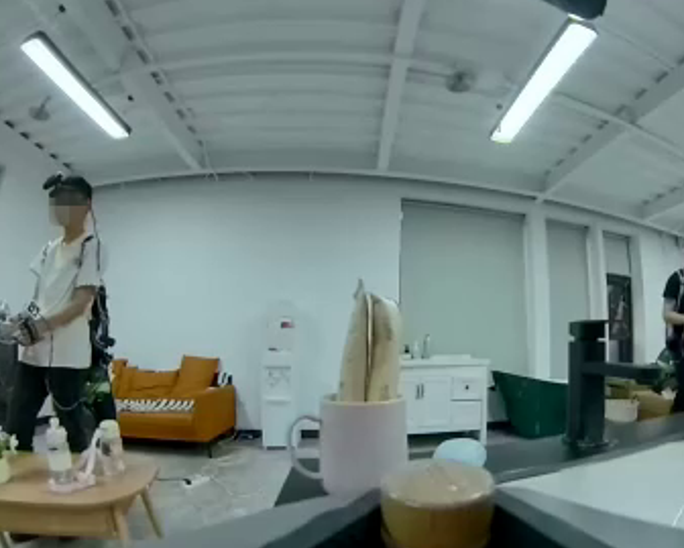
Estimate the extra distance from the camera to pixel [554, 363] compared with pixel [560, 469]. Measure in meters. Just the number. 2.65
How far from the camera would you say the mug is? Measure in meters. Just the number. 0.22
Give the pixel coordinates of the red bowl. not found
